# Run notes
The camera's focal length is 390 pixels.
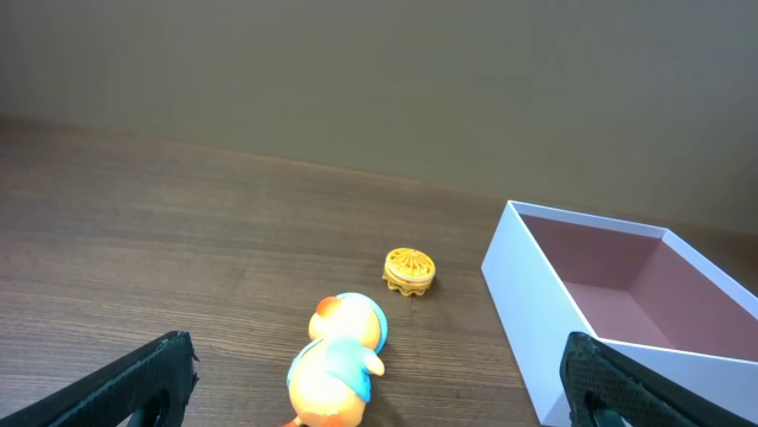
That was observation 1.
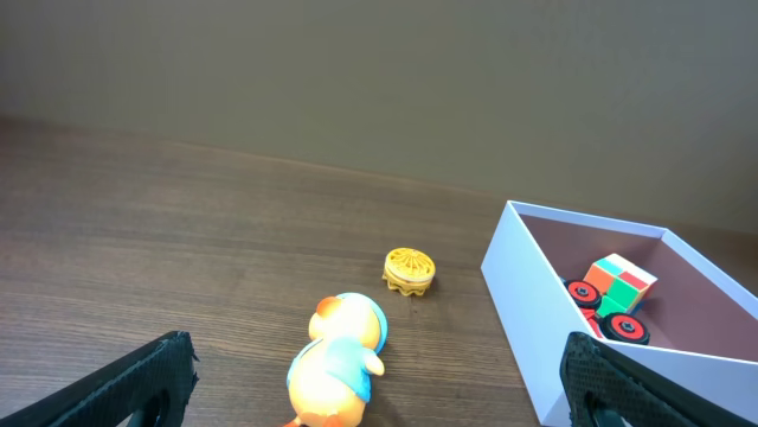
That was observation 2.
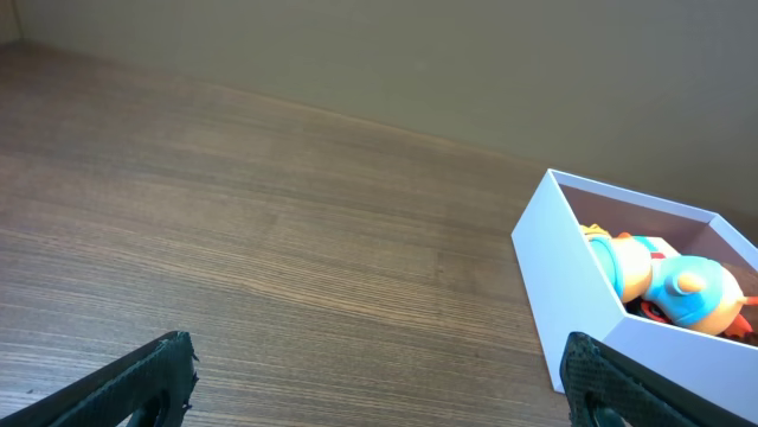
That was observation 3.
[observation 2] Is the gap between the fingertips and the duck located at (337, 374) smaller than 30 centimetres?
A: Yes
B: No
A: Yes
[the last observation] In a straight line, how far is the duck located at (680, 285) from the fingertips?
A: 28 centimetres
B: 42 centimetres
A: 28 centimetres
